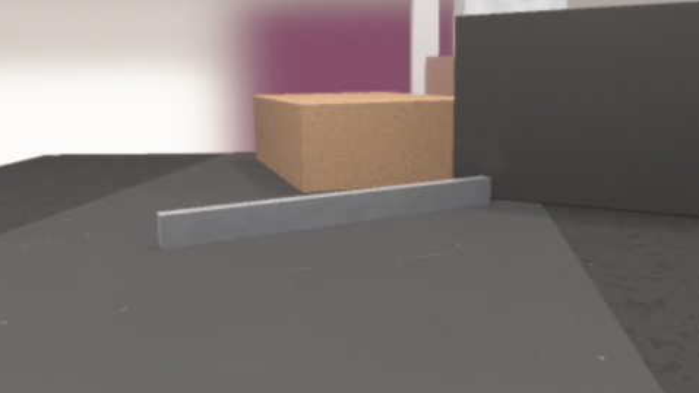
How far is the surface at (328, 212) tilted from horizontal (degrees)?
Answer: Approximately 90 deg.
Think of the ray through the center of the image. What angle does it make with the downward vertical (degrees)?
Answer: Approximately 79 deg.
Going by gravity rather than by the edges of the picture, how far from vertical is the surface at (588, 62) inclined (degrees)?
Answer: Approximately 0 deg.
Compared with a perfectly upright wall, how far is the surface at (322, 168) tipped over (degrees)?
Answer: Approximately 0 deg.
